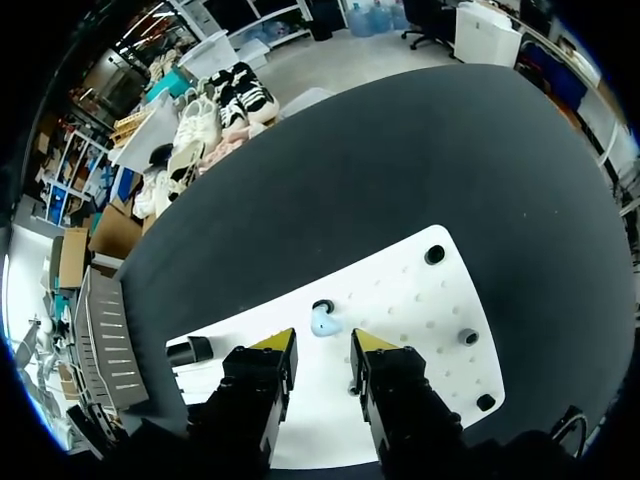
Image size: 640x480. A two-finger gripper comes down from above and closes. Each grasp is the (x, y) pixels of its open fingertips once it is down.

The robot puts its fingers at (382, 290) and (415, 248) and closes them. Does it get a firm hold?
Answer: No

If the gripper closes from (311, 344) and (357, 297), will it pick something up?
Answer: Yes

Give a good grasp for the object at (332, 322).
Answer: [[313, 337], [350, 301]]

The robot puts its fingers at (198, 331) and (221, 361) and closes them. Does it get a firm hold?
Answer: Yes

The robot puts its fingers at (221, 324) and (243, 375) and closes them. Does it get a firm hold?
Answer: No

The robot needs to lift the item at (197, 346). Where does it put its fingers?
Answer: [[203, 323], [220, 368]]

